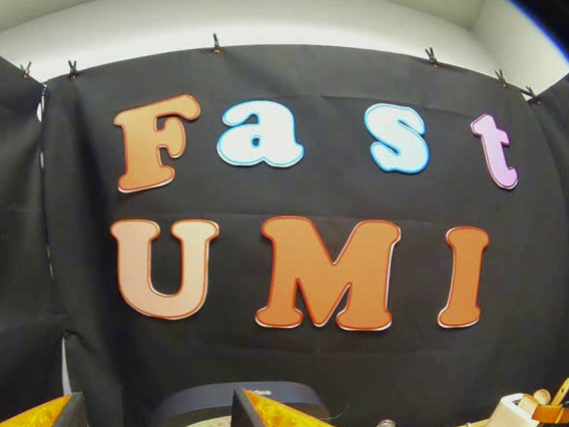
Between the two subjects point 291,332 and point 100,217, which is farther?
point 100,217

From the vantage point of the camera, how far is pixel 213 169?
88.9cm

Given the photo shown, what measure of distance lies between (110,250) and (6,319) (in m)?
0.426

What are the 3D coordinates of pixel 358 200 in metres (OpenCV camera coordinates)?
(0.198, -0.041, 0.838)

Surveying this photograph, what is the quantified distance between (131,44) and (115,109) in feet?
1.317

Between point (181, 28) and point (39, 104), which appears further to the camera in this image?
point (181, 28)

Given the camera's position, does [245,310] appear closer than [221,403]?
No

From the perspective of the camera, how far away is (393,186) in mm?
834

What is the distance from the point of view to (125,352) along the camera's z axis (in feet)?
2.858

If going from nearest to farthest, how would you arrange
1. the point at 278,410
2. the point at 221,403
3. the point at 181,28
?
the point at 278,410, the point at 221,403, the point at 181,28

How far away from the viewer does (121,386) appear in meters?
0.883

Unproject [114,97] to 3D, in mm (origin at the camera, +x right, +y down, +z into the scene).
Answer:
(-548, -492, 958)

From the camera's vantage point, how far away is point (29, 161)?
813mm

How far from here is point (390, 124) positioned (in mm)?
871

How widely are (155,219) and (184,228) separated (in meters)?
0.100

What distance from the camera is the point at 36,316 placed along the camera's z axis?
2.309 feet

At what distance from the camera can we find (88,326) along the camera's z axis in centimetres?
86.5

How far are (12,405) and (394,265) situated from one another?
1.152 meters

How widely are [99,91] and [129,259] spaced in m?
0.718

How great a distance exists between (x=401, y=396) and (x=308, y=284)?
45.2 cm

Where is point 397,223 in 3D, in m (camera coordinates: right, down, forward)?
(0.303, 0.017, 0.814)

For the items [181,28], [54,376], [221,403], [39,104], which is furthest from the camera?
[181,28]

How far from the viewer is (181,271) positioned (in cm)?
85.4
